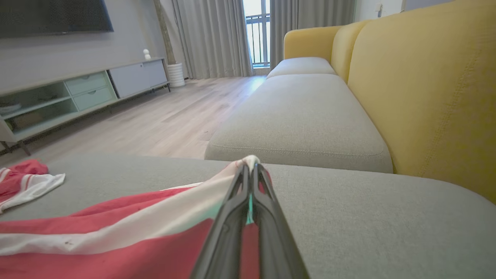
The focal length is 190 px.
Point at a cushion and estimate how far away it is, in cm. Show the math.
Pixel: (314, 67)
Edge pixels: (274, 68), (330, 65)
Apparent span = √((330 − 274)² + (68 − 65)²) = 56 px
Real span ≈ 50.4 cm
Distance from the camera = focal length × real span ÷ apparent span = 190 × 50.4 ÷ 56 = 171.0 cm
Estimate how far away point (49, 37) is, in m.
1.751
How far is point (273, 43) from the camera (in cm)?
326.4
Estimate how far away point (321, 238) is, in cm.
24.9
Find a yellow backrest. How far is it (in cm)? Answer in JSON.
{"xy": [422, 78], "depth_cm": 42.9}
